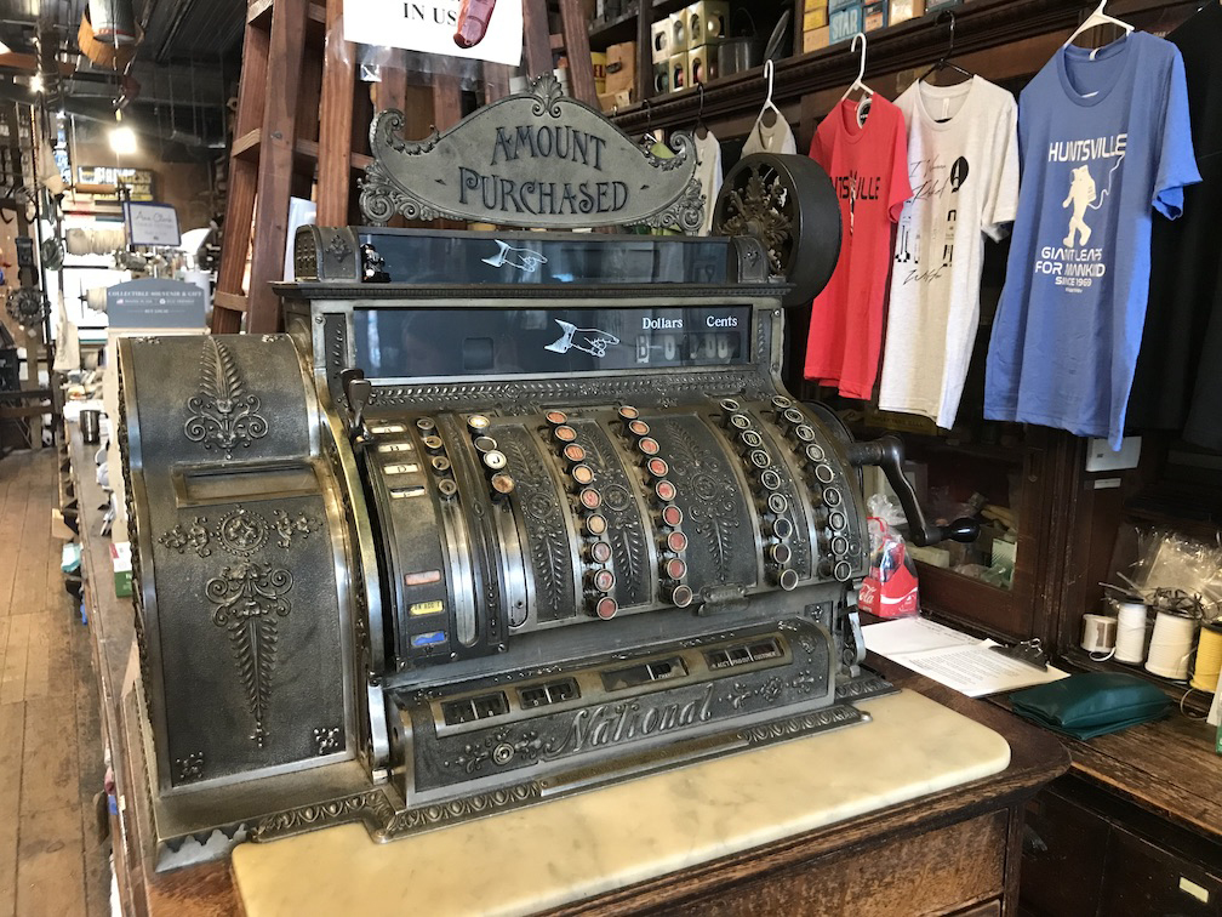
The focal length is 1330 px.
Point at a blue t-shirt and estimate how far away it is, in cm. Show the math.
Pixel: (1088, 234)
Endpoints: (1048, 425), (1128, 35)
Size in the image = √((1128 - 1048)² + (425 - 35)²) = 398 px
True size ≈ 65.8 cm
Distance = focal length · true size / size in the image = 1330 · 65.8 / 398 = 219.9 cm
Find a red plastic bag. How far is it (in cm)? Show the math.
Pixel: (889, 575)
Endpoints: (880, 518), (894, 616)
Size in the image = √((894 - 880)² + (616 - 518)²) = 99 px
True size ≈ 18.8 cm
Distance = focal length · true size / size in the image = 1330 · 18.8 / 99 = 252.6 cm
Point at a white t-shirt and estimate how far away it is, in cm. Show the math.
Pixel: (944, 240)
Endpoints: (918, 414), (974, 75)
Size in the image = √((974 - 918)² + (414 - 75)²) = 344 px
True size ≈ 63.1 cm
Distance = focal length · true size / size in the image = 1330 · 63.1 / 344 = 244.0 cm
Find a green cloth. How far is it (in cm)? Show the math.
Pixel: (1091, 704)
Endpoints: (1014, 706), (1170, 701)
Size in the image = √((1170 - 1014)² + (706 - 701)²) = 156 px
True size ≈ 23.9 cm
Distance = focal length · true size / size in the image = 1330 · 23.9 / 156 = 203.8 cm
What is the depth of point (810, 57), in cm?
268.2
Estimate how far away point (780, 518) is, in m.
1.741
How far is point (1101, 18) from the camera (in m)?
2.152
